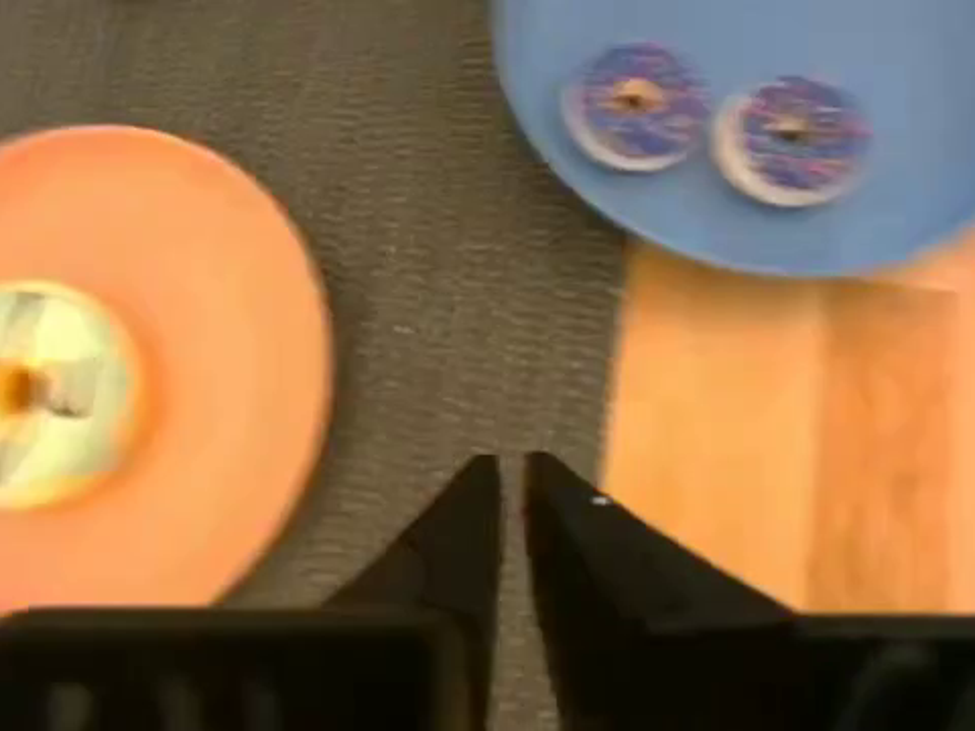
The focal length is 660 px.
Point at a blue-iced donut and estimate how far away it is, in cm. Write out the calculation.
Location: (638, 98)
Edges: (586, 67), (689, 152)
Span in pixels = √((689 − 586)² + (152 − 67)²) = 134 px
Actual span ≈ 4.6 cm
Depth = focal length × actual span ÷ span in pixels = 660 × 4.6 ÷ 134 = 22.7 cm
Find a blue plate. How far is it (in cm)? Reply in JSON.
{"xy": [953, 68], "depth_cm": 22.9}
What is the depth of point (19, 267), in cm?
24.0
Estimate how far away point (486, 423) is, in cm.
22.6
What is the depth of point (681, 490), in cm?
21.7
